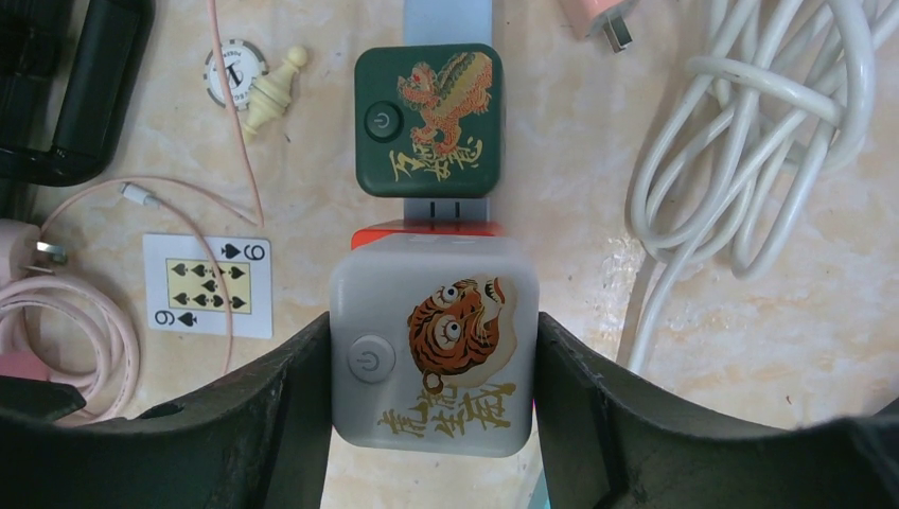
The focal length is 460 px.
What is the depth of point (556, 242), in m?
0.255
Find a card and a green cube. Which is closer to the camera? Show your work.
Card: pixel (186, 301), depth ≈ 29.4 cm
Green cube: pixel (428, 87), depth ≈ 16.9 cm
Comparison: 16.9 < 29.4
Closer: green cube
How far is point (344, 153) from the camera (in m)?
0.265
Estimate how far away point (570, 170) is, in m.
0.248
